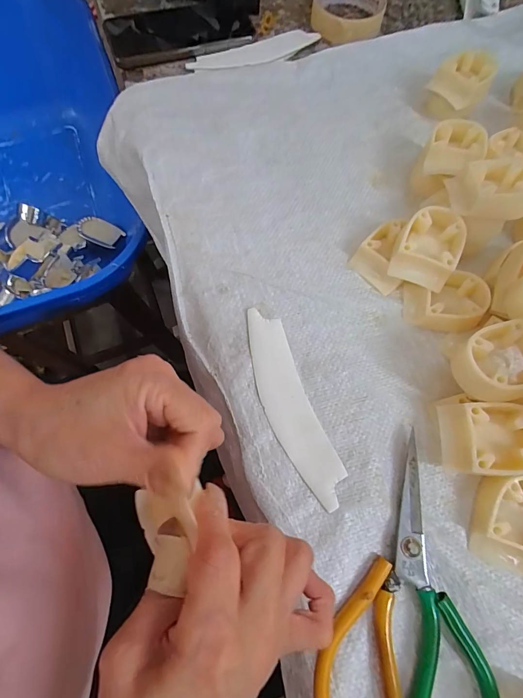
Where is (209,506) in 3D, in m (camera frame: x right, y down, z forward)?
(-0.025, 0.077, 0.172)

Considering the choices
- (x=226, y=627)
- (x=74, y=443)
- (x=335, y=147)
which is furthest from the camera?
(x=335, y=147)

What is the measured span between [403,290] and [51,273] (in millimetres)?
461

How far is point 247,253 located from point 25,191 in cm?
59.1

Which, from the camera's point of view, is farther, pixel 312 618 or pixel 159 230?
pixel 159 230

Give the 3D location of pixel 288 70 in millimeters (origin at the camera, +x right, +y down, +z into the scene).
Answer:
(31, -313, 396)

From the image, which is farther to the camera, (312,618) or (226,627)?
(312,618)

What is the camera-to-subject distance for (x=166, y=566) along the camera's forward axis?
0.552 feet

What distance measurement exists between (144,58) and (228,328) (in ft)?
1.102

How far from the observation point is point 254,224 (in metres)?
0.321

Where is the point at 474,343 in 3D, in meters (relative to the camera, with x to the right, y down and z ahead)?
(0.141, -0.003, 0.233)

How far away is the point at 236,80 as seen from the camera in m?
0.382

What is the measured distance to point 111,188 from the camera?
62.6cm

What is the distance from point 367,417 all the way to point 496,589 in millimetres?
132

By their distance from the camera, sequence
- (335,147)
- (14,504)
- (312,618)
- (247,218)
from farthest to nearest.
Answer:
(335,147), (247,218), (14,504), (312,618)

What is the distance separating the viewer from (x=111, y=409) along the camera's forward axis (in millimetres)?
164

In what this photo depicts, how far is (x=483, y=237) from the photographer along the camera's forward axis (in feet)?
0.979

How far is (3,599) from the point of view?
7.45 inches

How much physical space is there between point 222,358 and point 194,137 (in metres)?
0.228

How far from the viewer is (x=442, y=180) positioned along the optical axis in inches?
12.27

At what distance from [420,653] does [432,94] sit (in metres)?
0.488

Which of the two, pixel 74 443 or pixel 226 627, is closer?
pixel 226 627

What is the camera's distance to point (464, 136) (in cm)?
31.7
